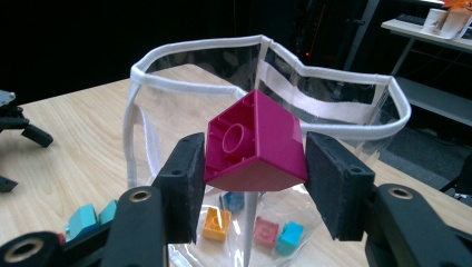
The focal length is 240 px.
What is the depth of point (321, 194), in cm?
8.5
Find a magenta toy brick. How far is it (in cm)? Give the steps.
Pixel: (264, 235)
Edges: (260, 244), (269, 222)
Span in the image = √((269 − 260)² + (244 − 222)²) = 24 px
True span ≈ 3.2 cm
Depth = focal length × true span / span in the image = 240 × 3.2 / 24 = 32.0 cm
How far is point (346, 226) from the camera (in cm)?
7.4
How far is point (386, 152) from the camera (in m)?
1.580
